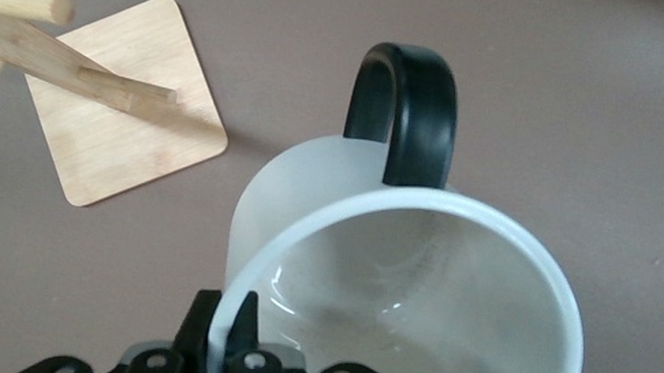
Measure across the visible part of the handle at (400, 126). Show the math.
Physical span: about 3.6 cm
Opposite edges: (392, 185), (412, 47)
Span in pixels = sqrt((412 - 392)^2 + (185 - 47)^2) = 139 px
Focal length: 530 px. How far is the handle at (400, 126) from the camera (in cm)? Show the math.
Distance from the camera = focal length * physical span / span in pixels = 530 * 3.6 / 139 = 13.7 cm
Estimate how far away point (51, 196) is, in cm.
50.1
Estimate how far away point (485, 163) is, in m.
0.479
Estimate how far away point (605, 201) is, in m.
0.469
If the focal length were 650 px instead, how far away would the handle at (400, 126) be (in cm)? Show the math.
Distance from the camera = focal length * physical span / span in pixels = 650 * 3.6 / 139 = 16.8 cm
